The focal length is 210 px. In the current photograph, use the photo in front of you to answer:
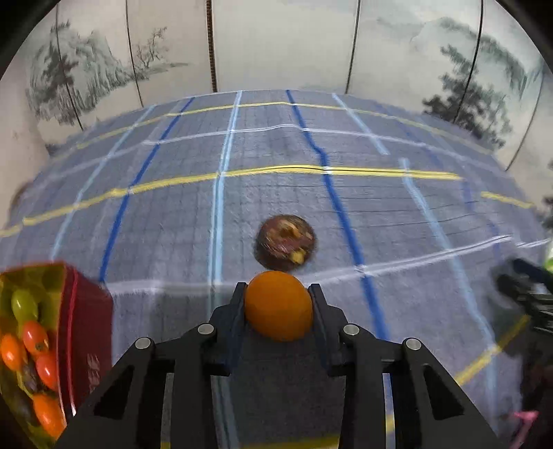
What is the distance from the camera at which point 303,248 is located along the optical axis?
130mm

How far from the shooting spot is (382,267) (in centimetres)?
14.3

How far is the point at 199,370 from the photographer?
2.09 inches

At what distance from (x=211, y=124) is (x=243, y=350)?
0.957 ft

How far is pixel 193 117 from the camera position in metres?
0.294

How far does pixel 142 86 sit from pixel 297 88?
0.727 meters

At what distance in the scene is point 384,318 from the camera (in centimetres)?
12.0

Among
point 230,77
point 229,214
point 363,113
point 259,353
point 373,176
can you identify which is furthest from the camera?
point 230,77

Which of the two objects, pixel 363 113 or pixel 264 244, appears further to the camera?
pixel 363 113

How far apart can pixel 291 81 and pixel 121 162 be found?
0.660 m

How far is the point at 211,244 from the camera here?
15.2cm

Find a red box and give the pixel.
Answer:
[84,331]

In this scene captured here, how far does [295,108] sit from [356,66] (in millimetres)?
526

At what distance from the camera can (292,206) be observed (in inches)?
6.88

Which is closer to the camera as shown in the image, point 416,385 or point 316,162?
point 416,385

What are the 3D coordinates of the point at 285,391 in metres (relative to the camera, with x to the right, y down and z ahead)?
(0.004, 0.088, 0.095)

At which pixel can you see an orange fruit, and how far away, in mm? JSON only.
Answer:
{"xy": [278, 305], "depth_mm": 93}

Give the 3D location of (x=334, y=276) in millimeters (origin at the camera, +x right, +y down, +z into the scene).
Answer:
(39, 29, 138)

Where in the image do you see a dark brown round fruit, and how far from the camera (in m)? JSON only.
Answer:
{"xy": [284, 246], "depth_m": 0.126}

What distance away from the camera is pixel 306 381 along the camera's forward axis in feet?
0.322
